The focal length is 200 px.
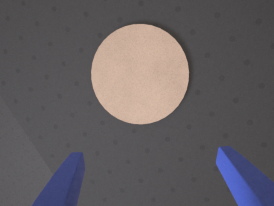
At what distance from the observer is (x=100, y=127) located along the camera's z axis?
0.760 ft

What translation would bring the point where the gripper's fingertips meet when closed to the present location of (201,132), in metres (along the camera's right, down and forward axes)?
(0.060, 0.003, 0.109)

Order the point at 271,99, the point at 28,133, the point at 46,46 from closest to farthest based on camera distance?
the point at 271,99 → the point at 46,46 → the point at 28,133

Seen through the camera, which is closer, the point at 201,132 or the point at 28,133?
the point at 201,132

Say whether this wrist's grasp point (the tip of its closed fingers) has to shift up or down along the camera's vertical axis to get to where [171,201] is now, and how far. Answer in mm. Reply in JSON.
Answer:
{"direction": "down", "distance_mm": 83}

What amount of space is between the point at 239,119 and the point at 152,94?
8.9 cm

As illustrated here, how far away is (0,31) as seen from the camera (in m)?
0.236

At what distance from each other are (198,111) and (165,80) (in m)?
0.046

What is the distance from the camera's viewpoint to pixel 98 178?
0.242m

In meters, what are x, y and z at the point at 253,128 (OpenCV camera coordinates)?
(0.115, 0.025, 0.202)

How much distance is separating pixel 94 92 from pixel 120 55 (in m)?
0.050

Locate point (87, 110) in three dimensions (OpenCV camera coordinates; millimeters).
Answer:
(-56, 8, 231)

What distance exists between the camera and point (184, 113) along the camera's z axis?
21.2 cm

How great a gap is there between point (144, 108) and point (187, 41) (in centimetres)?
8.0

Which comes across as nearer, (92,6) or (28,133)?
(92,6)

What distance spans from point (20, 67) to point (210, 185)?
0.826 feet

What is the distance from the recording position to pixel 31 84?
239mm

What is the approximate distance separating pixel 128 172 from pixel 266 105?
16.0 cm

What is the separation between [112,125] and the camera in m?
0.229

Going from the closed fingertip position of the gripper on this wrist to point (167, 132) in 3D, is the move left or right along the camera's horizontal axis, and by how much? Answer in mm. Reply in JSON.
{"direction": "right", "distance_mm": 25}

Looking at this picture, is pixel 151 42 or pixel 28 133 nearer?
pixel 151 42

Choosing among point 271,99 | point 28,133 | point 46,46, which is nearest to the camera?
point 271,99

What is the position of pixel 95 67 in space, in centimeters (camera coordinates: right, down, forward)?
(-4.4, -3.8, 21.7)

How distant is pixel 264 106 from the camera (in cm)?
19.7

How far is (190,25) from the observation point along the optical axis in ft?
0.649

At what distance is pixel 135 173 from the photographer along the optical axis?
9.15 inches

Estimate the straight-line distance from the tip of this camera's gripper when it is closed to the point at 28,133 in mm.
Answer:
204
